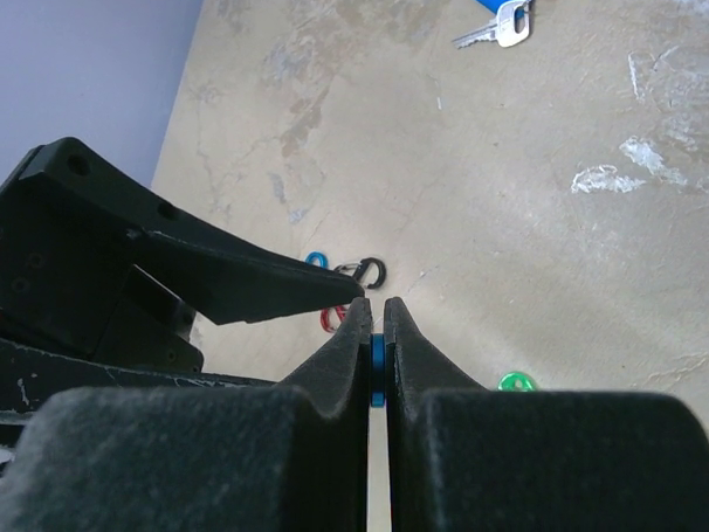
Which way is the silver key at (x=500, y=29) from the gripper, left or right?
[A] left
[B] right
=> B
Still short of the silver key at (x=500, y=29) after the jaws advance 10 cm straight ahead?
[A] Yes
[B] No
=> A
